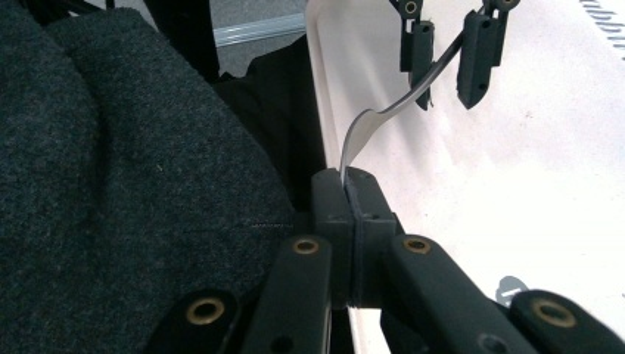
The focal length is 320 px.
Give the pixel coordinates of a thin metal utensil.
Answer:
(369, 123)

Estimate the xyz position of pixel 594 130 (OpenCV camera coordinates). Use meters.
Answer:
(0.174, -0.028, 0.196)

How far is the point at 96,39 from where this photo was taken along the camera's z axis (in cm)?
23.3

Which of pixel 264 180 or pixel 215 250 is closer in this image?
pixel 215 250

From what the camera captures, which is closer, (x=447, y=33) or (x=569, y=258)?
(x=569, y=258)

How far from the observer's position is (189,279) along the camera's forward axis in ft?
0.629

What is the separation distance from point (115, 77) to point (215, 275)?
0.154 meters

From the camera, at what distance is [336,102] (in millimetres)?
228

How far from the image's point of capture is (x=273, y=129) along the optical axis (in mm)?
293

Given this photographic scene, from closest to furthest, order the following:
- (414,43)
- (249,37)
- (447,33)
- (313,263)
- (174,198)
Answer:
(313,263) < (414,43) < (174,198) < (447,33) < (249,37)

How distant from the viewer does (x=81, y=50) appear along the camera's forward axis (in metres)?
0.229

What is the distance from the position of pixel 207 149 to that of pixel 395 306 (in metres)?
0.178

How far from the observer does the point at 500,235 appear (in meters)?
0.176

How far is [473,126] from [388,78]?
6.7cm

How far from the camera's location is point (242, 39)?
1.152 metres

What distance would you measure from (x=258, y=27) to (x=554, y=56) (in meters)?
1.116

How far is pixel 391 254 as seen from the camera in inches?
2.84

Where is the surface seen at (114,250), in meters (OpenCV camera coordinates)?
(-0.115, 0.043, 0.185)
